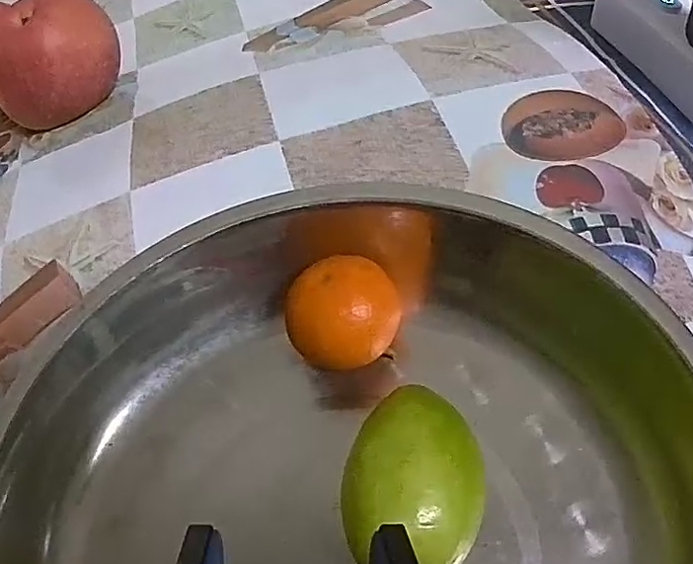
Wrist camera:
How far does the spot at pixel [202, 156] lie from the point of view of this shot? 0.251m.
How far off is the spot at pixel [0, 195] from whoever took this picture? 0.274m.
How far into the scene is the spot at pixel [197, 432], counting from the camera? 0.191m.
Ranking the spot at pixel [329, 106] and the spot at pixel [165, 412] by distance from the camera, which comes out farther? The spot at pixel [329, 106].
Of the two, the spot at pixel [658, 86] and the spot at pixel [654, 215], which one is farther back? The spot at pixel [658, 86].
